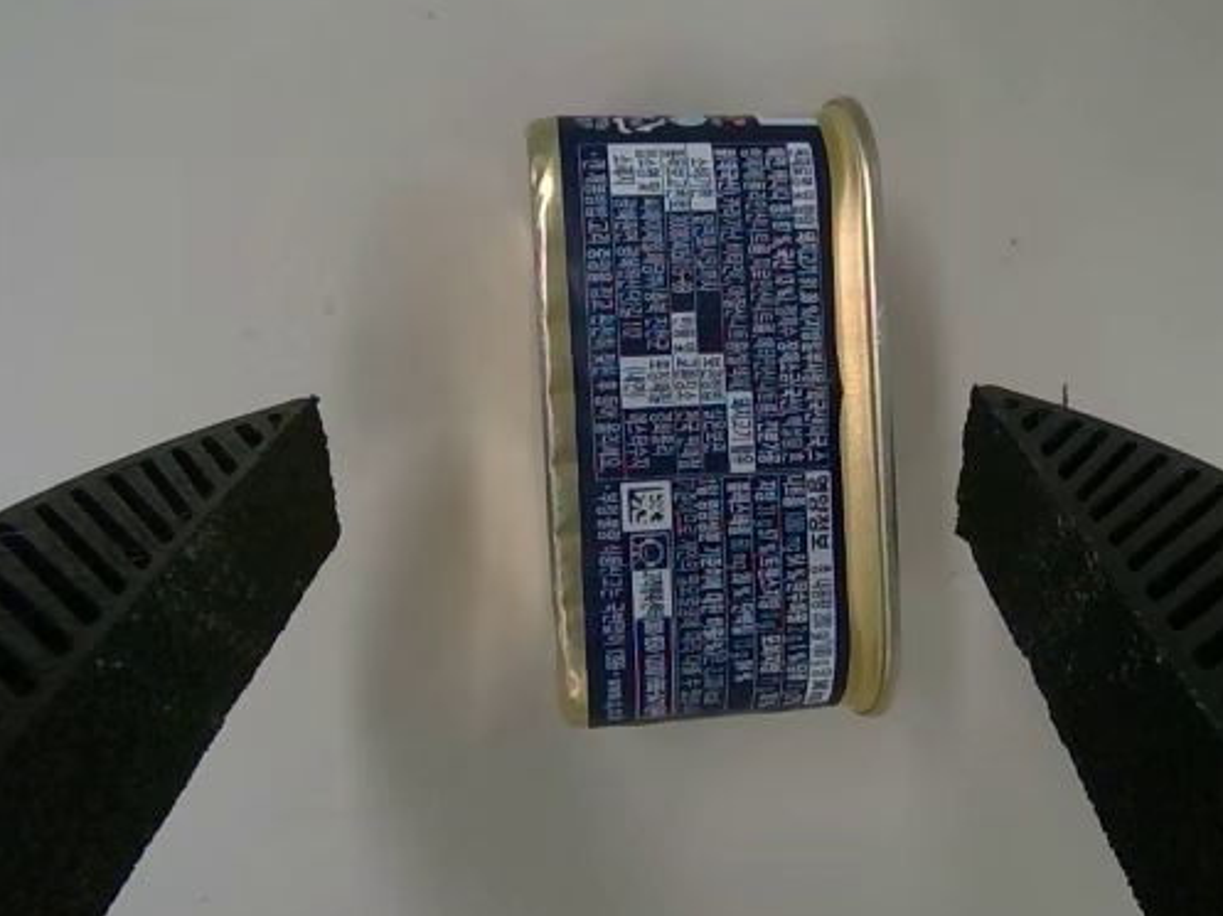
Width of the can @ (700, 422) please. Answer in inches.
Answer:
~1.9 inches
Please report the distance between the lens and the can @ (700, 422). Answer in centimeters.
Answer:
~14.0 centimeters
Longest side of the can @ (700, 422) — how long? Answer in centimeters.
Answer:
~8.9 centimeters
